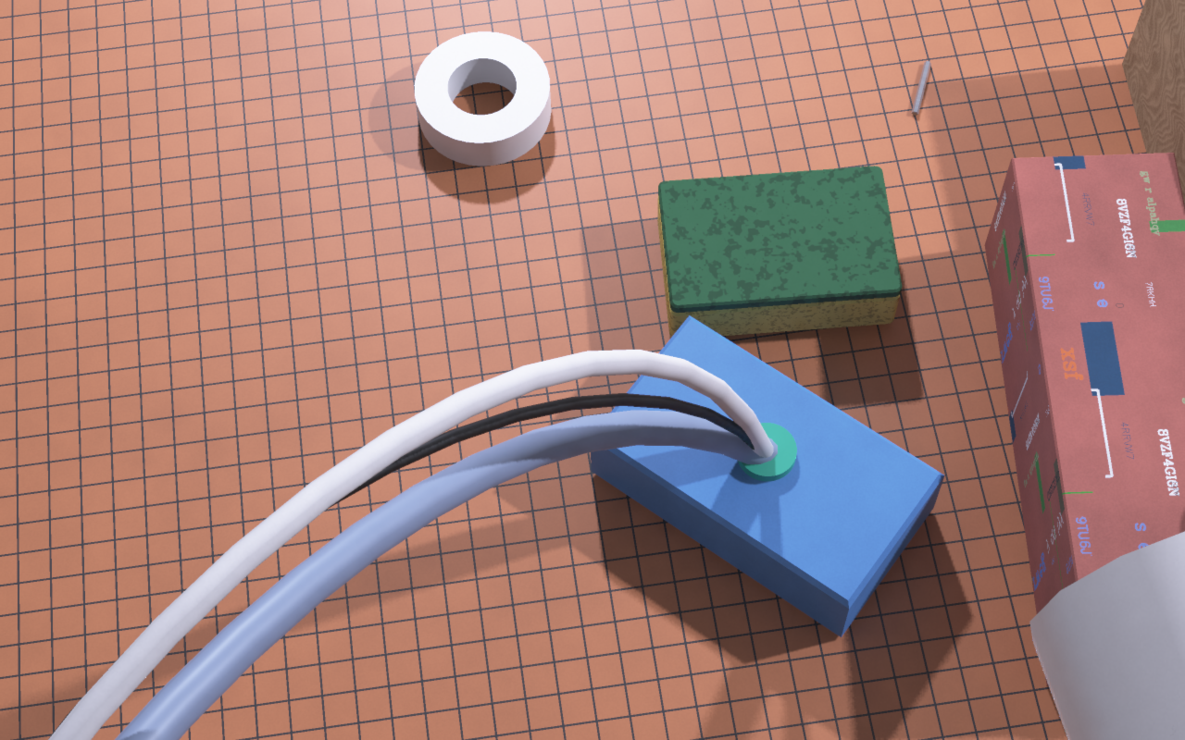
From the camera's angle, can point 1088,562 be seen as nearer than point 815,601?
Yes

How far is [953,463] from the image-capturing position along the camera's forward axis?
0.83 m

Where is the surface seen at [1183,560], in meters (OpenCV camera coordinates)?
(0.127, 0.041, 0.421)

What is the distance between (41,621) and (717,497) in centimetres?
28.2

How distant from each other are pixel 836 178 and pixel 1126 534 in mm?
213

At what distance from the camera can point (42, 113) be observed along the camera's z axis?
92.4cm

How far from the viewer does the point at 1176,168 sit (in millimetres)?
813

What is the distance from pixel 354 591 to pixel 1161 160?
1.245ft

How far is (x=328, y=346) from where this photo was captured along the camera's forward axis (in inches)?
34.00

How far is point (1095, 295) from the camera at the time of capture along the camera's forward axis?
30.96 inches

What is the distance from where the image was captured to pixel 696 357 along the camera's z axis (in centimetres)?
81.6

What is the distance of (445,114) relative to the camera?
89.6cm

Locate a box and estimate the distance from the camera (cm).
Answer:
[1092,355], 77.4 cm

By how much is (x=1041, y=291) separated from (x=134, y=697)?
1.312 ft

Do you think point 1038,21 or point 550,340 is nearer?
point 550,340

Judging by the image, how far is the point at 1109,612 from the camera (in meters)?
0.43

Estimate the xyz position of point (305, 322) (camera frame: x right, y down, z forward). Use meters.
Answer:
(-0.127, -0.021, 0.869)

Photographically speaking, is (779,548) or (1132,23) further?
(1132,23)
